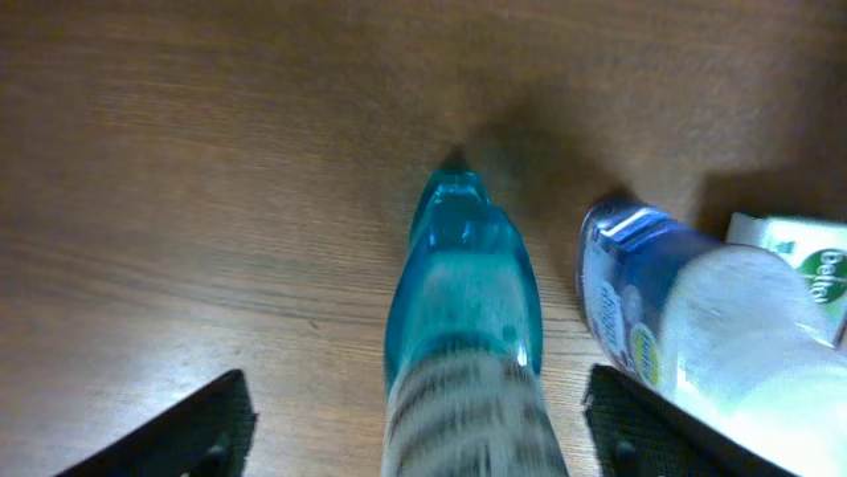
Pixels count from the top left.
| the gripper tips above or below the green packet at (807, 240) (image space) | below |
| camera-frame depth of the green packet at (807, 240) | 7.7 in |
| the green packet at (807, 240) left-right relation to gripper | right |
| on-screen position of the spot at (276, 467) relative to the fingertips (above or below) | below |
